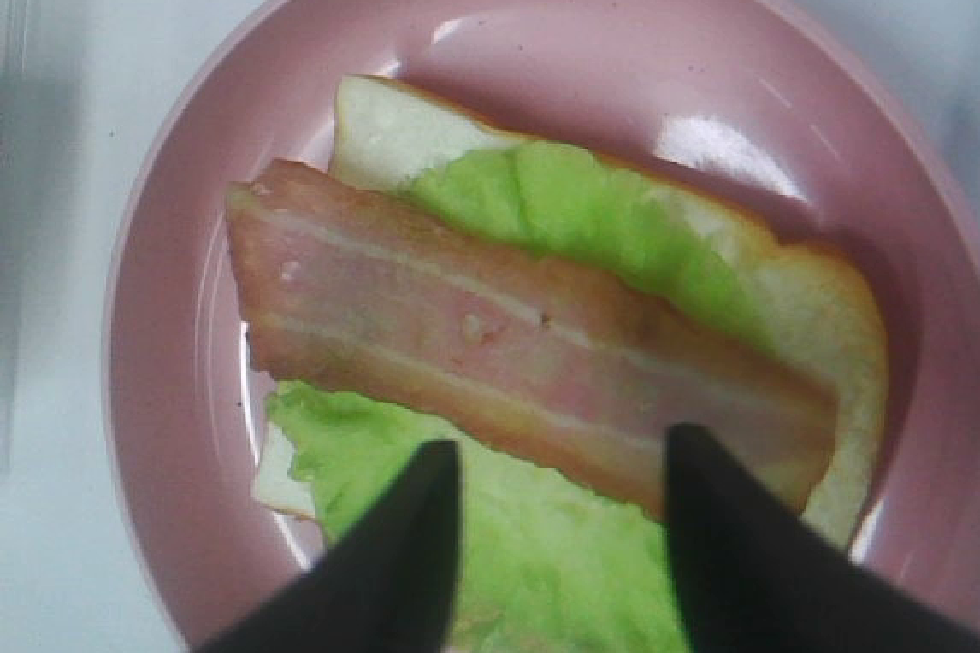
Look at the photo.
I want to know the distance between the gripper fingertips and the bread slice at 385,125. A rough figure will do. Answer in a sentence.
The distance separating the bread slice at 385,125 from the fingertips is 10 cm.
